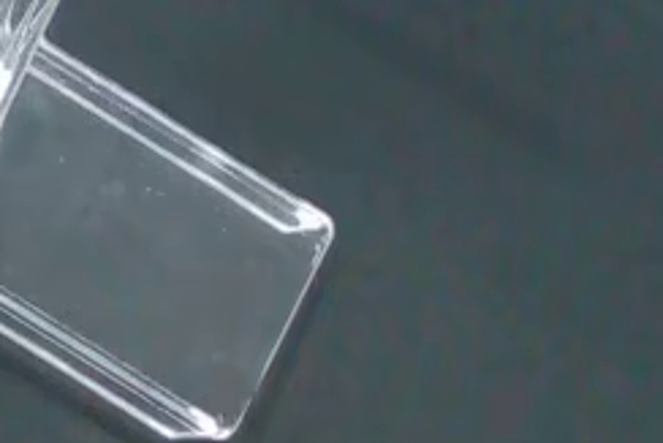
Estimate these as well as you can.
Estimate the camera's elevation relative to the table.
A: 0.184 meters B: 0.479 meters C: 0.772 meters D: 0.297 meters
D: 0.297 meters
